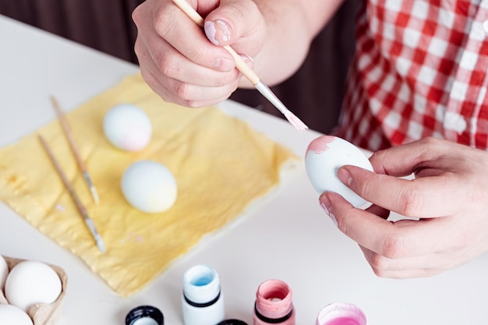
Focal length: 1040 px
the white egg being painted @ 330,164 camera depth: 28.9 inches
depth reading for the paintbrush @ 73,196: 34.0 inches
the point at 178,134 depth (from camera): 36.8 inches
depth reading for the point at 390,107: 38.2 inches
direct distance the paintbrush @ 73,196–the white egg being painted @ 330,164: 9.5 inches
depth reading for the point at 117,123: 35.4 inches
the point at 365,128 distance to camera: 40.1 inches
